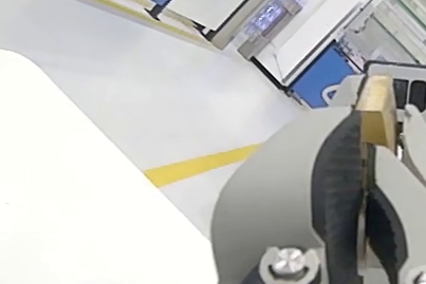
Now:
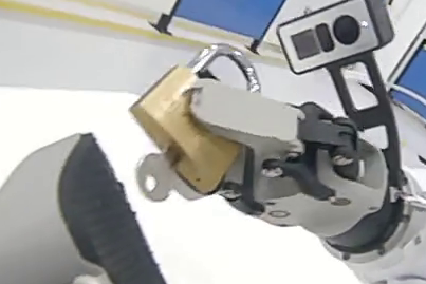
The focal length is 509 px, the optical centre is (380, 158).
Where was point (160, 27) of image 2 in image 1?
out of view
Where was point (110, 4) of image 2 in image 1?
out of view
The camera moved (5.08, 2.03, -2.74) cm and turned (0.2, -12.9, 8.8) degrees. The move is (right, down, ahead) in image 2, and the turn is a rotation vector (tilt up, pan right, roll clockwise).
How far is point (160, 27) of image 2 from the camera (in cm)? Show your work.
In image 1: out of view, so can't triangulate
Depth by eye ≈ 348.4 cm
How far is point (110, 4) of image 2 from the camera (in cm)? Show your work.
In image 1: out of view, so can't triangulate
Depth by eye ≈ 307.4 cm
